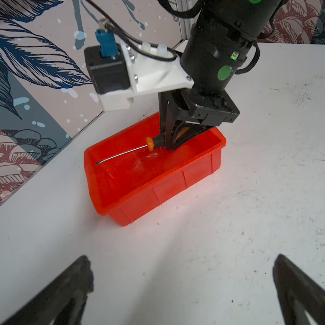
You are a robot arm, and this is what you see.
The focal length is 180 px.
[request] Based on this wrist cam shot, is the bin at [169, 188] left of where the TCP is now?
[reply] yes
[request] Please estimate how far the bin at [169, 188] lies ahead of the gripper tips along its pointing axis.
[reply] ~15.9cm
